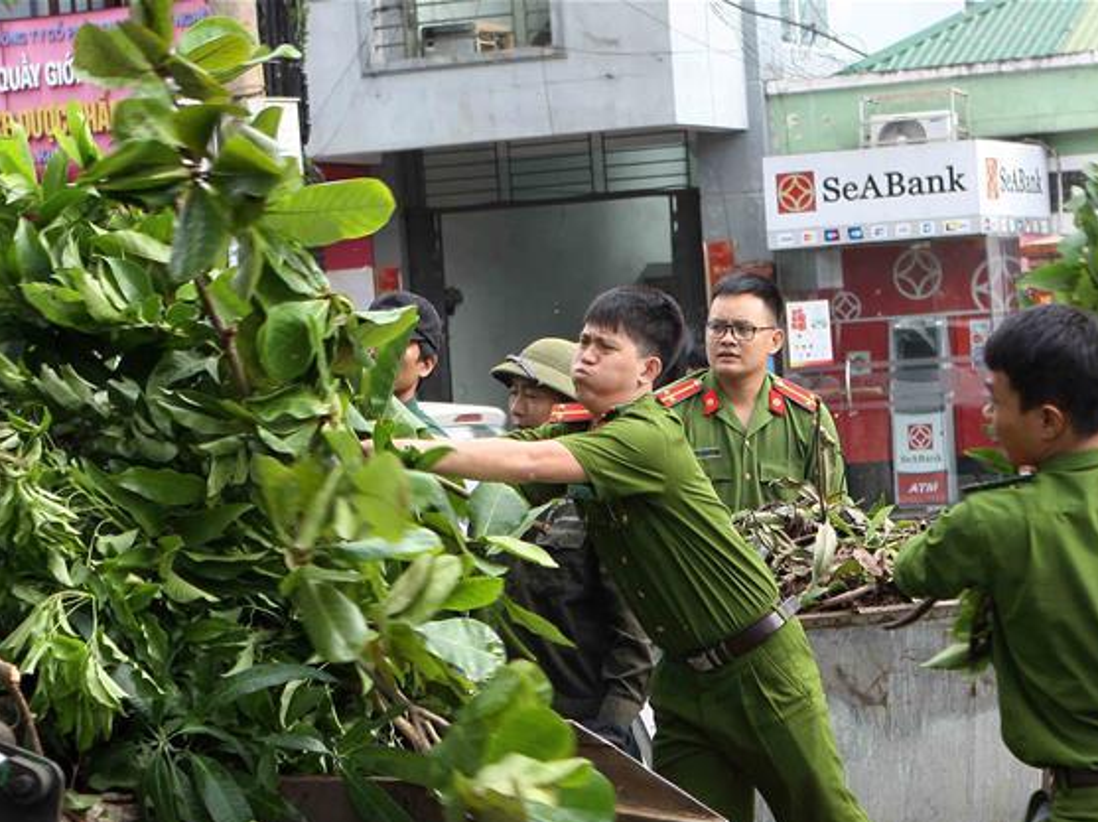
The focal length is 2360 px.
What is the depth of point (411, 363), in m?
6.32
